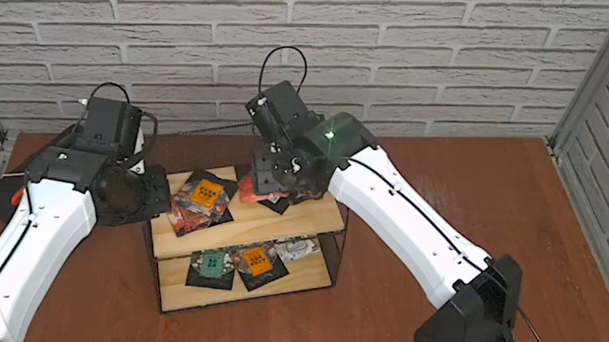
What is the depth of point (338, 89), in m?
1.177
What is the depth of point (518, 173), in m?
1.192
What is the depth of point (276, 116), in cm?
71.8
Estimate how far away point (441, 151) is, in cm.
121.9
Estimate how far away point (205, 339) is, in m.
0.952
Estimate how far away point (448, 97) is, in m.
1.198
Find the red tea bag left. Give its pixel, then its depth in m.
(183, 221), 0.883 m
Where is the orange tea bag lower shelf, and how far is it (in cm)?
(258, 267), 100.5 cm
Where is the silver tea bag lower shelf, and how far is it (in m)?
(289, 249), 1.029 m
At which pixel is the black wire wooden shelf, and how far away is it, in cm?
(218, 239), 87.8 cm
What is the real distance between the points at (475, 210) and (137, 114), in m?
0.704
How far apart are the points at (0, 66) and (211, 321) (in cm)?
63.6
